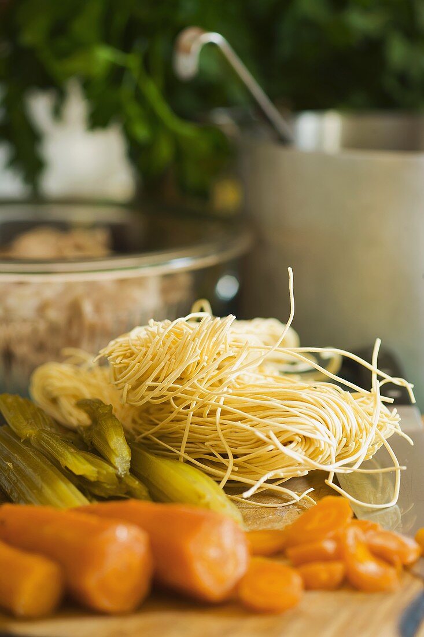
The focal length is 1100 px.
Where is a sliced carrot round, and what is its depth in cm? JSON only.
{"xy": [320, 521], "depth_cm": 38.3}
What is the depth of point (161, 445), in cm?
44.1
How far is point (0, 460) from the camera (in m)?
0.419
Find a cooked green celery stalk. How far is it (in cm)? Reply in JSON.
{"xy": [179, 483], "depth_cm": 40.0}
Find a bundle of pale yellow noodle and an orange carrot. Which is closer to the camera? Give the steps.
Bundle of pale yellow noodle: at (227, 401), depth: about 43.3 cm
Orange carrot: at (187, 545), depth: about 34.9 cm
Depths: 34.9 < 43.3
Answer: orange carrot
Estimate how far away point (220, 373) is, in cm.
42.7
